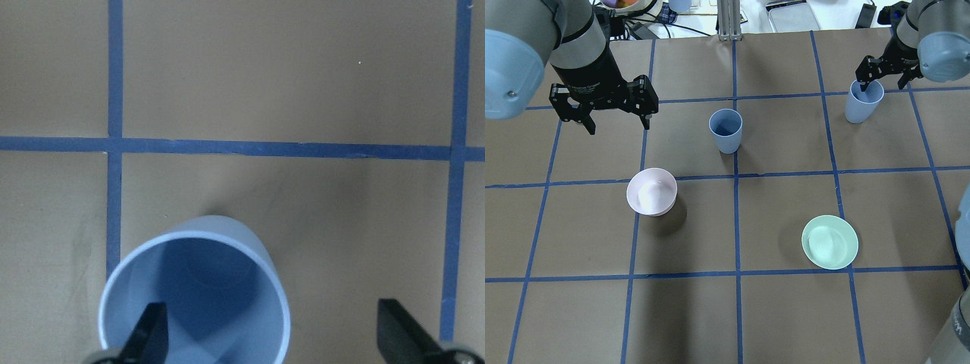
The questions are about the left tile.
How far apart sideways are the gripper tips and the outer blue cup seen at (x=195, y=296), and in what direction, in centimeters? Left by 4.4 cm
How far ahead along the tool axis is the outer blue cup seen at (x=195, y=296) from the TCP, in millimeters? 66 mm
